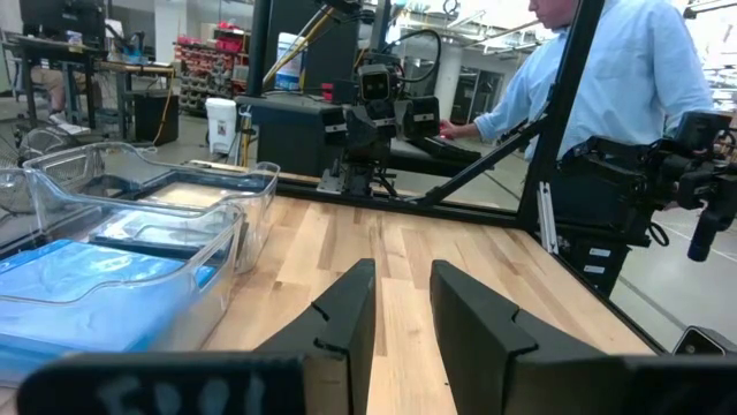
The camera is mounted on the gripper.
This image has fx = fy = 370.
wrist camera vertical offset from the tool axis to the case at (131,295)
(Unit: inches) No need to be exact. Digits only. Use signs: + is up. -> -4
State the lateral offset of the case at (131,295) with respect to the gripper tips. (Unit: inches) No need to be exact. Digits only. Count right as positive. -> -7
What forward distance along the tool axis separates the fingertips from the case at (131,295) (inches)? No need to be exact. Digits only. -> 5
